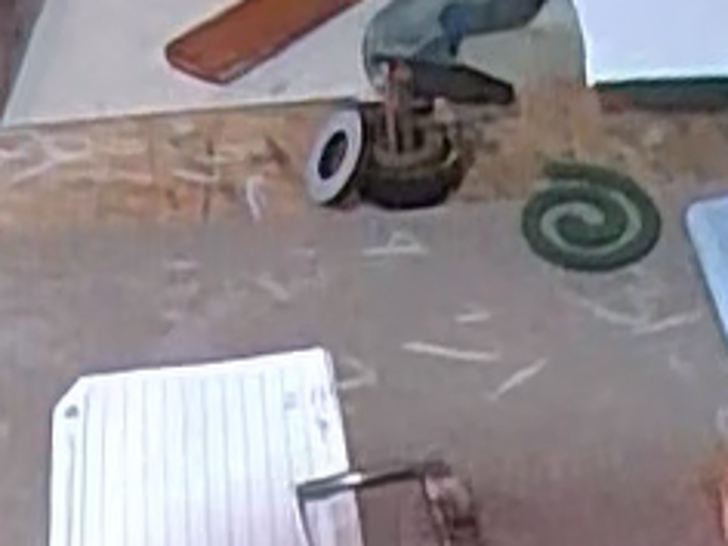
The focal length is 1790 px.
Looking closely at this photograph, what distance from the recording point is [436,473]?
61.1 cm

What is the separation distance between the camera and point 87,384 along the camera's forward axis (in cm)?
64.9

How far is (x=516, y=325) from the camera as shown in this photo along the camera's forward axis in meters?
0.669

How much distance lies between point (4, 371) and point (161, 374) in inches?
2.39

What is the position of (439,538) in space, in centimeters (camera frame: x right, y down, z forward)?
(2.5, 8.7, 59.5)

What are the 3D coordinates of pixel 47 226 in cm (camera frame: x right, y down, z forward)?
(-12.8, -1.9, 72.5)

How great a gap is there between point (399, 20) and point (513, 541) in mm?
319

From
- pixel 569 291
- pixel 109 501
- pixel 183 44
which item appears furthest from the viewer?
pixel 183 44

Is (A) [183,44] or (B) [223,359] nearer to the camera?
(B) [223,359]

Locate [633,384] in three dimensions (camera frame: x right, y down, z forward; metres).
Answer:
(0.097, 0.040, 0.648)

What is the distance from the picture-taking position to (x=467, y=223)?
713 mm

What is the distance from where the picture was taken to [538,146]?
0.751 m

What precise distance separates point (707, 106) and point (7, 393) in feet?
1.008

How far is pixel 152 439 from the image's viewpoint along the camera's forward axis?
2.092 ft

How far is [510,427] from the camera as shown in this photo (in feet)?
2.063

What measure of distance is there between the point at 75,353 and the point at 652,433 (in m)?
0.213

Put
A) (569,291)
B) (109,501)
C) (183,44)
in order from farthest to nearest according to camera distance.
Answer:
(183,44)
(569,291)
(109,501)

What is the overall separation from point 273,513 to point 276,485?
0.011 metres

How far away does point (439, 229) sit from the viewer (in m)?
0.709

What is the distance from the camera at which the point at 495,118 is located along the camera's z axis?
750 millimetres

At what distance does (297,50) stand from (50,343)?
0.245 meters

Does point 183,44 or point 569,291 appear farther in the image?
point 183,44

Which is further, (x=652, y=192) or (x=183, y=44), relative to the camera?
(x=183, y=44)
